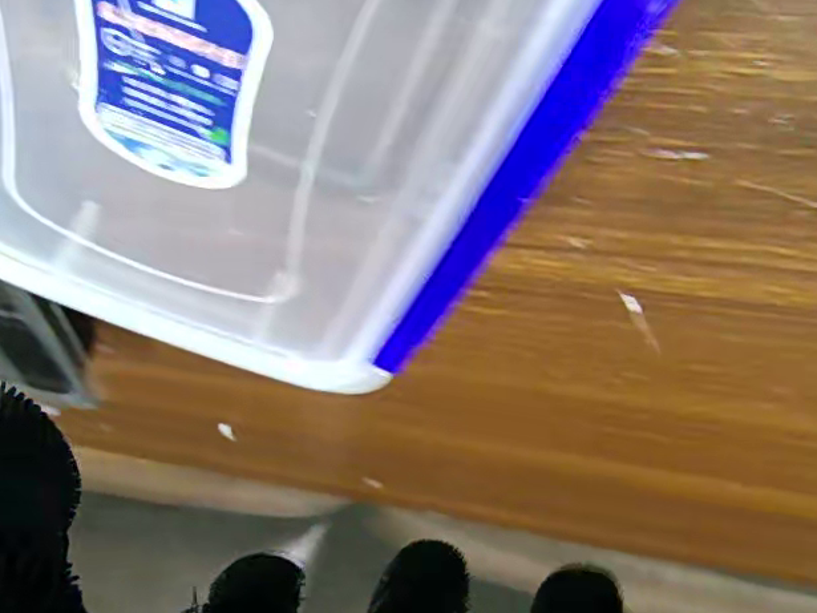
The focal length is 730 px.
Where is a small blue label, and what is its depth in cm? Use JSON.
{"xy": [174, 31], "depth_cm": 13.8}
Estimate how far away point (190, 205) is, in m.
0.178
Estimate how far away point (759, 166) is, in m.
0.199
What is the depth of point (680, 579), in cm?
45.1
